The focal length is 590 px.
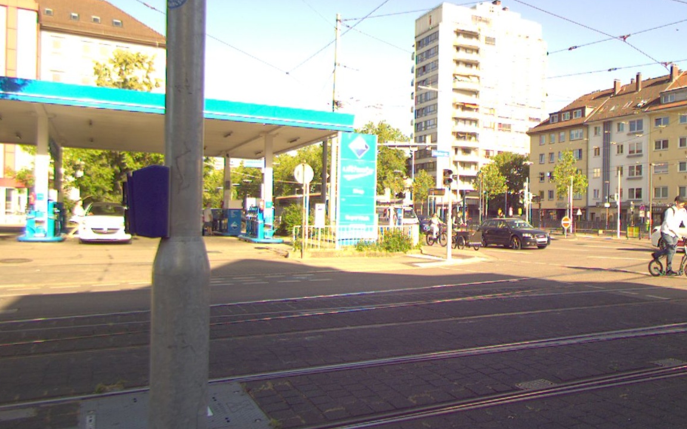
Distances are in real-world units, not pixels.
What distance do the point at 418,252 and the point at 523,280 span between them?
8.28 meters

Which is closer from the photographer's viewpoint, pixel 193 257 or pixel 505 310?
pixel 505 310

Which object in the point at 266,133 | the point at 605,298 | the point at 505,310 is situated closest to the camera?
the point at 505,310

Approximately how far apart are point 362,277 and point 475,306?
4297 millimetres

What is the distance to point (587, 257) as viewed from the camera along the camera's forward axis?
17.6 metres

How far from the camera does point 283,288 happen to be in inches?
411

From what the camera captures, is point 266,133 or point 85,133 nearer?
point 266,133

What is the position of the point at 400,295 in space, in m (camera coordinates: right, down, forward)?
(0.94, 1.26, 9.49)

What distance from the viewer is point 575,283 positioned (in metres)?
10.7

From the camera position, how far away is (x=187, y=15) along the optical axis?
1.75m

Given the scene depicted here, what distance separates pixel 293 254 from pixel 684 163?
64426 millimetres

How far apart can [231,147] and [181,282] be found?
2393 centimetres

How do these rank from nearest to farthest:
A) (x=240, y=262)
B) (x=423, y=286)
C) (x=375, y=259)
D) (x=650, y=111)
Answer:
(x=423, y=286), (x=240, y=262), (x=375, y=259), (x=650, y=111)

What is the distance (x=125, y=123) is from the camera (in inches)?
1053

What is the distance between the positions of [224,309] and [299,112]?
53.4ft

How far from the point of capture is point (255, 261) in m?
16.3

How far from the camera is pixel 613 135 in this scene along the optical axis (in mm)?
72553

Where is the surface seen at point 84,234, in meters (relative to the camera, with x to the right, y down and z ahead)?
(-8.97, 0.68, 22.47)

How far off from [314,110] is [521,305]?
16.8m

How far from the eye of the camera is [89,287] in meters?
11.5

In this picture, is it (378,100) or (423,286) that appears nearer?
(423,286)

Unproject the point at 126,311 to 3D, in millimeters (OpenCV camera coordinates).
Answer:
(-2725, 1198, 8088)

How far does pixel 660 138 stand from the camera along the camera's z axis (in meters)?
68.8
